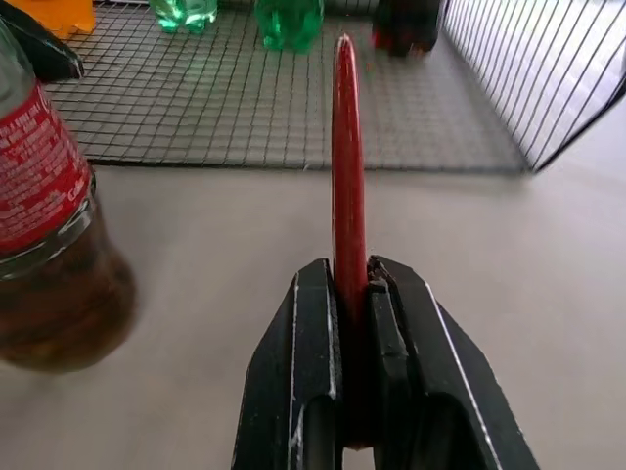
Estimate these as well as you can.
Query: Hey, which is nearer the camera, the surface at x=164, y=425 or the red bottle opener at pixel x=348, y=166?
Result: red bottle opener at pixel x=348, y=166
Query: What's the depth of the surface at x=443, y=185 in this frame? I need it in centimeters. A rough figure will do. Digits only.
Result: 26
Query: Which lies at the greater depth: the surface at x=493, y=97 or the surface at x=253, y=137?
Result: surface at x=493, y=97
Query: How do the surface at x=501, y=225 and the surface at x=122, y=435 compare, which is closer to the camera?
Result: surface at x=122, y=435
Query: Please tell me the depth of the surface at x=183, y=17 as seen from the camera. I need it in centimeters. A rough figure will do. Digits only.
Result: 33
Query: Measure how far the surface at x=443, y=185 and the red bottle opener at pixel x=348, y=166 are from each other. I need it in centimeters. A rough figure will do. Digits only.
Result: 19
